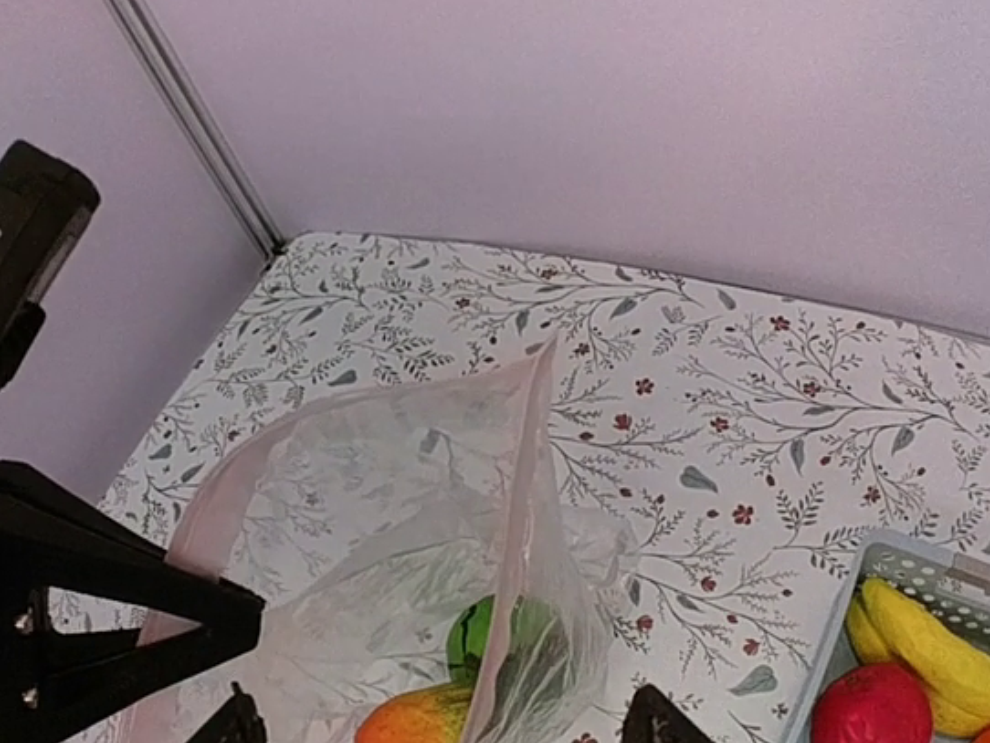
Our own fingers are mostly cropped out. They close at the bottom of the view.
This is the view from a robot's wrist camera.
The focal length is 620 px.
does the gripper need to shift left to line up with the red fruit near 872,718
No
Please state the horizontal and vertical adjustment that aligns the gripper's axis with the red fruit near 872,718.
Right: 0.237 m, down: 0.174 m
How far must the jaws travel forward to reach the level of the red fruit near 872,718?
Around 0.090 m
